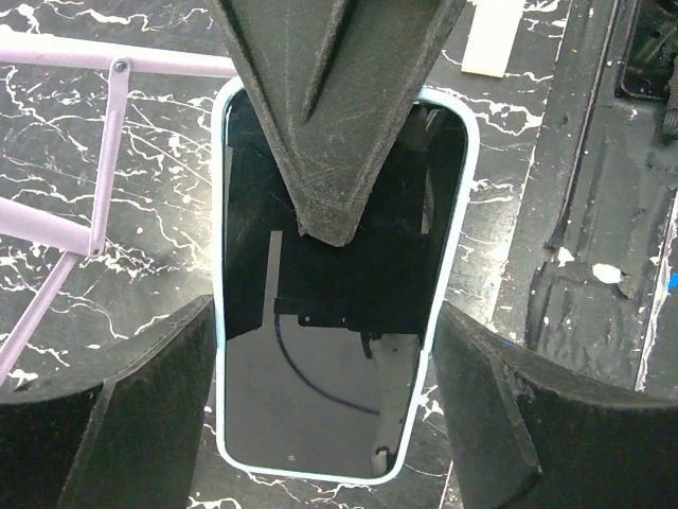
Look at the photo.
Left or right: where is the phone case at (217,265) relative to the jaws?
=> left
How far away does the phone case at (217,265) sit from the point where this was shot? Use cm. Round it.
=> 13 centimetres
